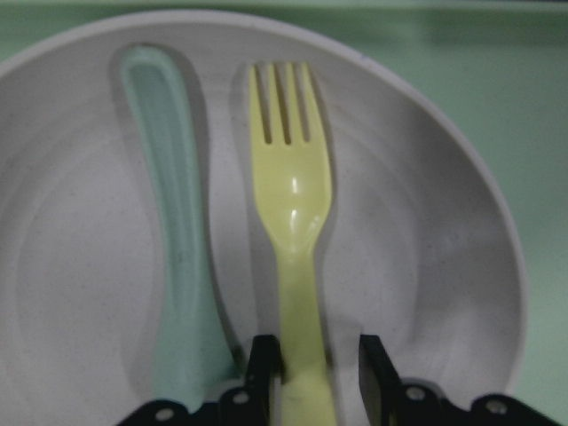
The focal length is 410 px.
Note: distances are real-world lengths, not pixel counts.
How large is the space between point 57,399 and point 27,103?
0.362ft

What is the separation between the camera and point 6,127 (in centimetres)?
11.6

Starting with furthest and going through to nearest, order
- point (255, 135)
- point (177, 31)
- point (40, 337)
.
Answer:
point (40, 337) → point (255, 135) → point (177, 31)

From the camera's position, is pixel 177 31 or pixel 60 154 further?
pixel 60 154

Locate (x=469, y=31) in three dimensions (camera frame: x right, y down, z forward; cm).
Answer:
(5.8, -5.7, 13.1)

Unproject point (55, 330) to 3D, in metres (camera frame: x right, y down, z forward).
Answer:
(-0.085, 0.044, 0.148)

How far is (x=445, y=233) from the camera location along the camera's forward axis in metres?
0.14

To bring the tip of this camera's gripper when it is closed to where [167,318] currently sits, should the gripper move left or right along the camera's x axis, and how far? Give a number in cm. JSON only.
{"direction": "left", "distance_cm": 5.4}

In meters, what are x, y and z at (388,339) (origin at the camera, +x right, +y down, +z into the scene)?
(0.038, 0.050, 0.159)

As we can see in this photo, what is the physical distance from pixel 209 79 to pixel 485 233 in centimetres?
9.9

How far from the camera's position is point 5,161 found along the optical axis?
12.4 centimetres

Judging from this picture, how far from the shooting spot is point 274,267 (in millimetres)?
147

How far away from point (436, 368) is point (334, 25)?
0.13 m

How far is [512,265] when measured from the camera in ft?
0.43

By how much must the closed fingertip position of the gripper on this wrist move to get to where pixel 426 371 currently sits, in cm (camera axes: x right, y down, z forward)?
(4.3, 0.4, 0.3)

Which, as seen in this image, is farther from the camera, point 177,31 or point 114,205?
point 114,205

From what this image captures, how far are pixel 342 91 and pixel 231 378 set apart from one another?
10.8cm

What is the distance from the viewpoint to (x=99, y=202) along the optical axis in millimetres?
137

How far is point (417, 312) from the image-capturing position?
0.515ft

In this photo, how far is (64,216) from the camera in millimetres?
137

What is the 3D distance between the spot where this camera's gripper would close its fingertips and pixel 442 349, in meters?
0.05

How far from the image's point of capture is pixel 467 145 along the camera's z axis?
0.12 m

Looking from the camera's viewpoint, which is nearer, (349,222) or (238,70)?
(238,70)

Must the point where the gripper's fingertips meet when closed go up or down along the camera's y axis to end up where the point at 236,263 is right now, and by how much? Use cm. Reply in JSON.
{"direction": "up", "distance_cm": 4.1}

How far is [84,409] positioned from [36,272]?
0.06m

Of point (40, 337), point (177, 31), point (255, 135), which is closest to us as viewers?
point (177, 31)

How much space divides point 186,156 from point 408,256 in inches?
3.34
